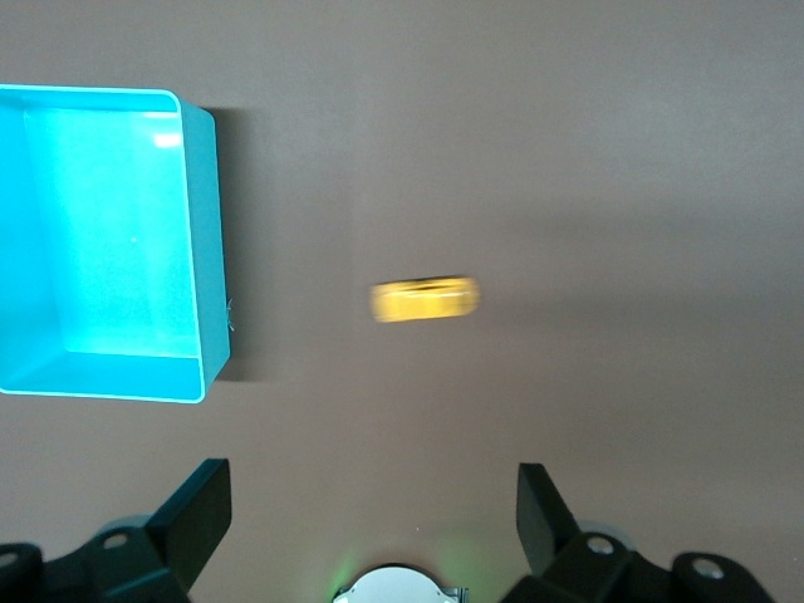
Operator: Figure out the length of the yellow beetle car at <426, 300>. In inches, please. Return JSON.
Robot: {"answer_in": 5.3}
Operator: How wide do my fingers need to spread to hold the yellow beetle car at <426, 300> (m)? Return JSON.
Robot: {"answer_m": 0.052}
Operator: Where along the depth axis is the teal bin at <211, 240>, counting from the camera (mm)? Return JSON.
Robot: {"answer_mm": 555}
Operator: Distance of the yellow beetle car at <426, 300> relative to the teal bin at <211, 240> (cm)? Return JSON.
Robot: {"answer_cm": 26.1}
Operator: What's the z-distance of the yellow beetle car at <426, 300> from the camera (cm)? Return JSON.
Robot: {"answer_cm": 60.1}
